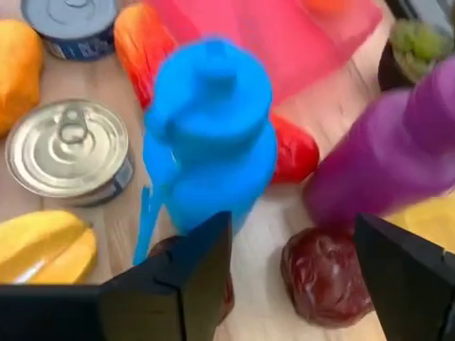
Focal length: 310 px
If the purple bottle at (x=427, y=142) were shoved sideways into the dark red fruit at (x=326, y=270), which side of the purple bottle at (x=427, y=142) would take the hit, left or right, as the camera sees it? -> Left
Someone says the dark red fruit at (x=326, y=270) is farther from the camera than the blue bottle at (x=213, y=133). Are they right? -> Yes
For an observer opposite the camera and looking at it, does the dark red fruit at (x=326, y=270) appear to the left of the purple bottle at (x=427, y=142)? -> No
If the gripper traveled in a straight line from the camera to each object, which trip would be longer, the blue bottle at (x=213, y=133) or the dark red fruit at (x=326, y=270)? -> The dark red fruit
